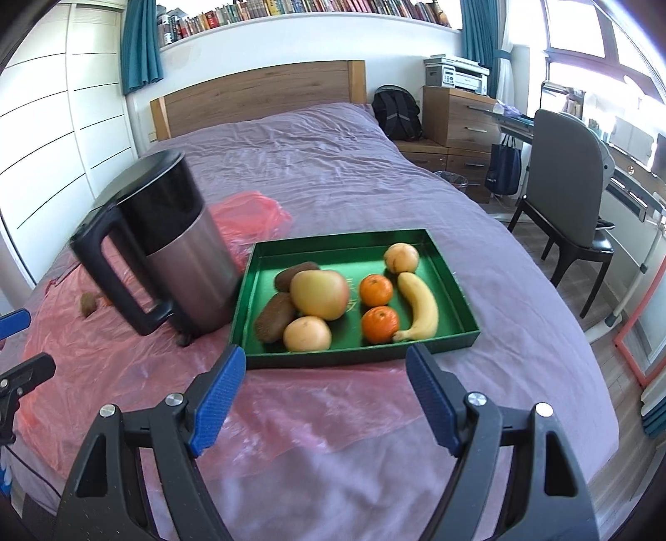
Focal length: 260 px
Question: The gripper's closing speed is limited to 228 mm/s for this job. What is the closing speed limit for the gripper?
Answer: 228 mm/s

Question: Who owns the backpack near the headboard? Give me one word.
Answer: Unknown

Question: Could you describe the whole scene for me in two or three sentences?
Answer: A bedroom with a wooden-headboard bed covered in a purple-grey sheet, on which sit a tray of fruit, a black and metallic kettle and some crumpled reddish plastic. Behind the bed there is a long shelf of books, a wooden drawer unit with a printer on top, and a desk with a grey chair by the window. Dark gripper fingers with blue pads reach in from the bottom of the picture.

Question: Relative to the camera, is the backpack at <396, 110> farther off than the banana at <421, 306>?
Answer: yes

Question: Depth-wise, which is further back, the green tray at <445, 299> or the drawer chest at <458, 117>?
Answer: the drawer chest

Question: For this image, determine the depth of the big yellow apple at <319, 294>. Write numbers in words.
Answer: thirty centimetres

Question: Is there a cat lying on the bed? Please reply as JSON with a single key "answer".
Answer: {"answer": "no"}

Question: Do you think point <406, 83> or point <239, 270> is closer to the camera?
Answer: point <239, 270>

